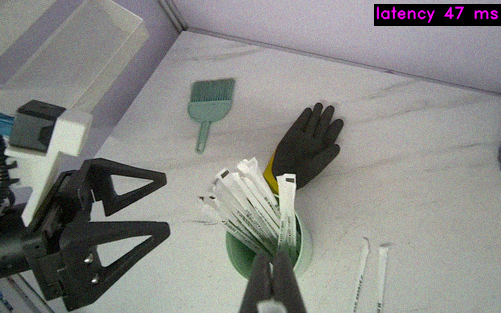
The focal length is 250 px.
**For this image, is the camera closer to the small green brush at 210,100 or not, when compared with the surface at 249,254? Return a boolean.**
False

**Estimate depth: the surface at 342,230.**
~44.6cm.

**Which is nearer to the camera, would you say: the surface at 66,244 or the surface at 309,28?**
The surface at 66,244.

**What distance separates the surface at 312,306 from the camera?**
~42.5cm.

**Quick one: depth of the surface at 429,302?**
~37.8cm.

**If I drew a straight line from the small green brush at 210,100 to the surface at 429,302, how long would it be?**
~56.0cm.

